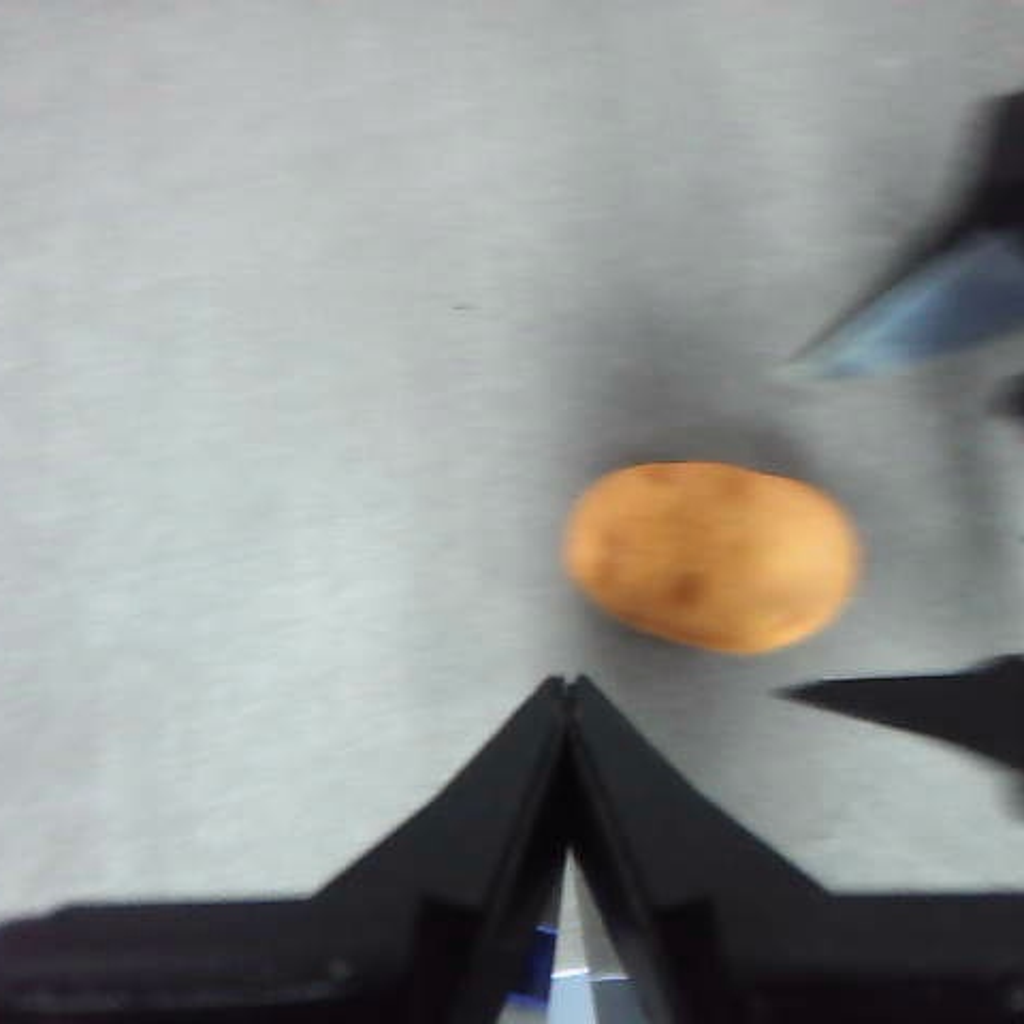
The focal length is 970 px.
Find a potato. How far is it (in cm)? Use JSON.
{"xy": [713, 555], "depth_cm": 30.1}
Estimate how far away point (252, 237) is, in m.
0.431
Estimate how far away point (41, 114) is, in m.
0.471
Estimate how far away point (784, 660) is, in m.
0.345
